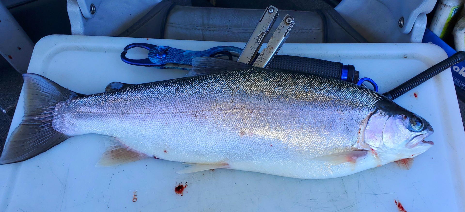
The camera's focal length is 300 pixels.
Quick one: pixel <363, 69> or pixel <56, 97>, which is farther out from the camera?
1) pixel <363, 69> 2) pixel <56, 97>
1)
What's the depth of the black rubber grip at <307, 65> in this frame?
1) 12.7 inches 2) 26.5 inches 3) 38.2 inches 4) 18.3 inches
1)
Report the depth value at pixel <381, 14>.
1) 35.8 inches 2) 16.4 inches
2)
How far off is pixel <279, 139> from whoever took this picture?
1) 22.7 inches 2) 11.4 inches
2)
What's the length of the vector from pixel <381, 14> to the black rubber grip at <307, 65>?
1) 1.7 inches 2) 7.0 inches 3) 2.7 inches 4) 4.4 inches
2)
